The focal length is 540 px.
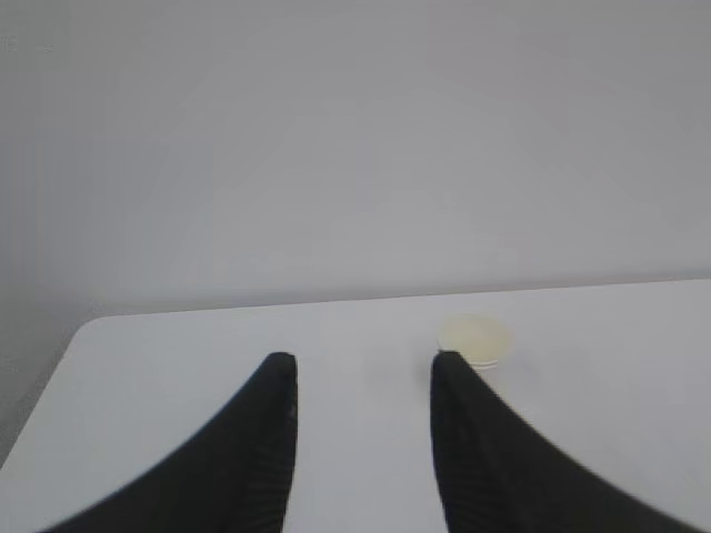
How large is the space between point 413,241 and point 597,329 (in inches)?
9.25

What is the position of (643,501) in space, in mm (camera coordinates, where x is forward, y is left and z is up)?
(456, -238, -209)

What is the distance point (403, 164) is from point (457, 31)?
149 mm

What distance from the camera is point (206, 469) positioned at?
0.246 feet

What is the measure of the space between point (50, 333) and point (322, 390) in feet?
1.315

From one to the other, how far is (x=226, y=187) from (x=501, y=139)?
1.015 feet

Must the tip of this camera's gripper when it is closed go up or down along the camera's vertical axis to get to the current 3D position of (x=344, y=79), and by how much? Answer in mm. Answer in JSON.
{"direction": "up", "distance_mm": 201}

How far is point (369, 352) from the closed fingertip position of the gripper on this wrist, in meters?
0.498

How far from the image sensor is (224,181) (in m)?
0.607

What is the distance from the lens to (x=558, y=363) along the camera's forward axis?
592 millimetres

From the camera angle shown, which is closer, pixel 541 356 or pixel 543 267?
pixel 541 356

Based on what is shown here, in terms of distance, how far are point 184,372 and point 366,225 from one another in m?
0.263

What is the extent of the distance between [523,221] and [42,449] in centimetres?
56.6

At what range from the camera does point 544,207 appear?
66.2 centimetres

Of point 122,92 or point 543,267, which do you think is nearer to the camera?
point 122,92

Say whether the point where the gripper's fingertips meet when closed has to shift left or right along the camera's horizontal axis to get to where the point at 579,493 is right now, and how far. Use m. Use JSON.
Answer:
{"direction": "right", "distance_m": 0.025}

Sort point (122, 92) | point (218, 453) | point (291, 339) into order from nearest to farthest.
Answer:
point (218, 453) < point (122, 92) < point (291, 339)

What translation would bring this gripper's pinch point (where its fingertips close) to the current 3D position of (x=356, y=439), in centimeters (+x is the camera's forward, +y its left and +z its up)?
(39.1, 0.2, -14.7)

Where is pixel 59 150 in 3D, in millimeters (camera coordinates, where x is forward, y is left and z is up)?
(574, 308, 102)

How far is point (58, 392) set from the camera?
57.0 centimetres

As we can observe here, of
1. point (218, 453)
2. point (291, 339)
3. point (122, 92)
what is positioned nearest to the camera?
point (218, 453)

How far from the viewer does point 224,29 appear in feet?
1.682

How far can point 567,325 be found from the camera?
0.644 m

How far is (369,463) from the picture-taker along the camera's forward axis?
0.489 metres

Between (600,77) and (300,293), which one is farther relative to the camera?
(300,293)

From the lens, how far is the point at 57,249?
2.118 feet

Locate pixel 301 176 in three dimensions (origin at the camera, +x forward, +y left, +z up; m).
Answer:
(0.612, 0.060, 0.081)
